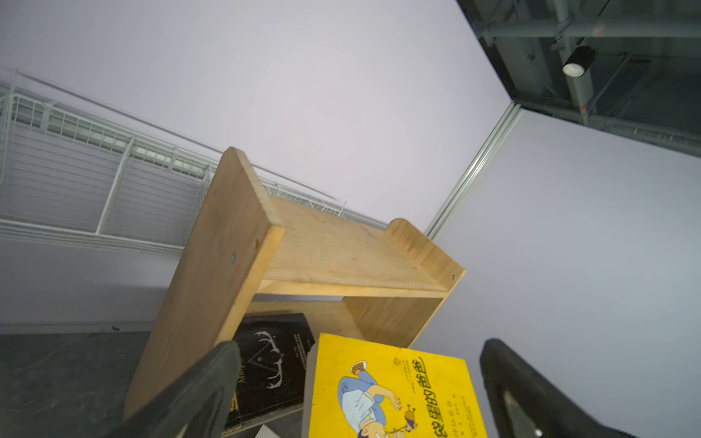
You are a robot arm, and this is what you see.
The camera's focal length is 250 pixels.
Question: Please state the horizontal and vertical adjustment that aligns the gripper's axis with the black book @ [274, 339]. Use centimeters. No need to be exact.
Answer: To center the black book @ [274, 339] on the tool axis, the gripper moves 13 centimeters to the left and 26 centimeters down.

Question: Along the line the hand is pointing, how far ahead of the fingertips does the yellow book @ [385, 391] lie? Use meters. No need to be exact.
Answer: Something like 0.11 meters.

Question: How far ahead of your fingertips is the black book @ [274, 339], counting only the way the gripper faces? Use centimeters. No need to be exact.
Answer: 21 centimeters or so.

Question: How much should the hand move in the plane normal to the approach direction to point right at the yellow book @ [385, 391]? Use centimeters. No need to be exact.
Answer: It's 4 centimeters to the right and 21 centimeters down in the gripper's frame.

